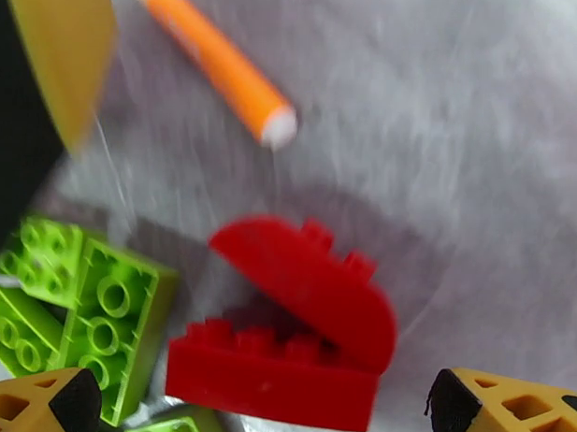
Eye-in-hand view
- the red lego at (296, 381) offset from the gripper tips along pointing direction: 1.1 cm
